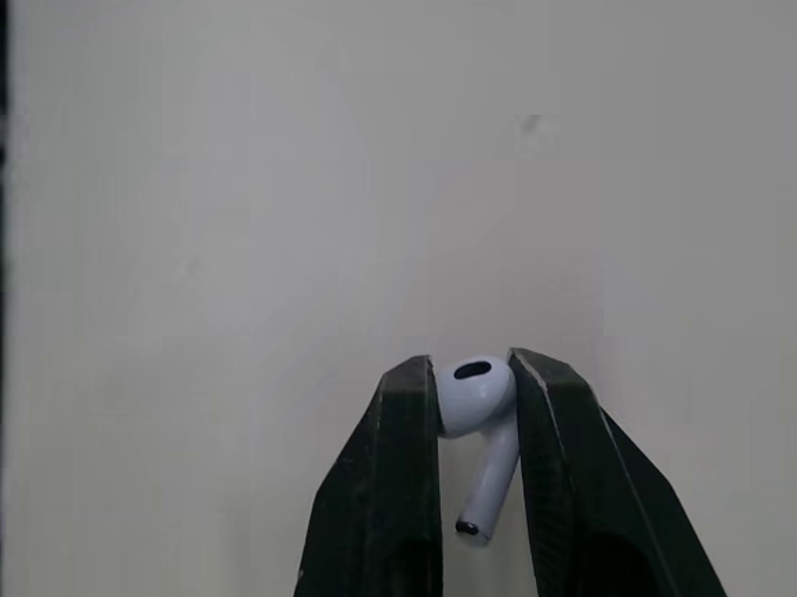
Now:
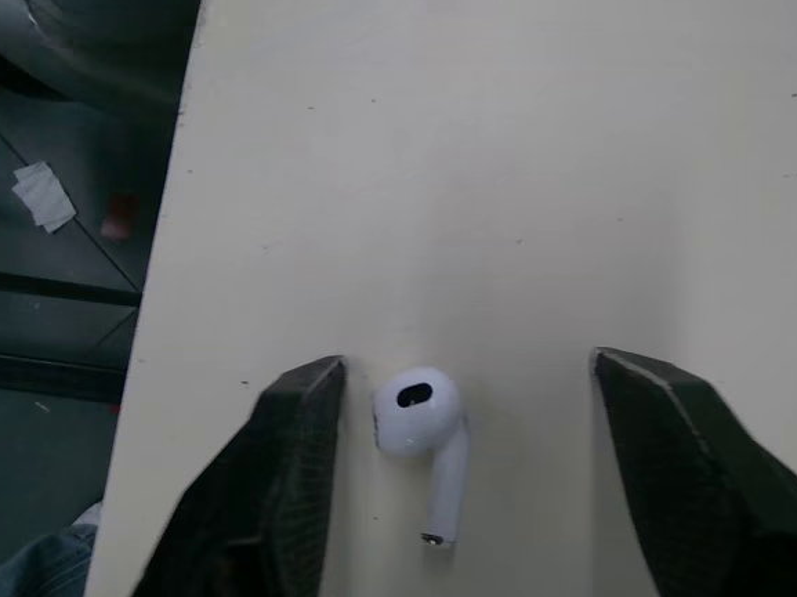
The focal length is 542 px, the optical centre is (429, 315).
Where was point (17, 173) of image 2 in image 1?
out of view
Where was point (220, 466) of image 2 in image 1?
on the gripper
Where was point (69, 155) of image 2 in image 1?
out of view
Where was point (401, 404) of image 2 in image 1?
moved
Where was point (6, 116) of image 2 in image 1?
out of view
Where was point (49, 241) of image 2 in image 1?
out of view
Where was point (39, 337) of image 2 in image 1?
out of view
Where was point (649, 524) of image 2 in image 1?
on the gripper
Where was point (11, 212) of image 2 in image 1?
out of view
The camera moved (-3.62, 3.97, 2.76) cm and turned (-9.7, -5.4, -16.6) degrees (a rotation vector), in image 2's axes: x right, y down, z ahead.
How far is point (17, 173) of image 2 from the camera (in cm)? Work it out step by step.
Match in image 1: out of view, so can't triangulate
Depth by eye ≈ 78.9 cm
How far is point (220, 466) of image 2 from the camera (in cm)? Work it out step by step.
Match in image 1: it moves with the camera, so can't triangulate
Depth by eye ≈ 7.1 cm
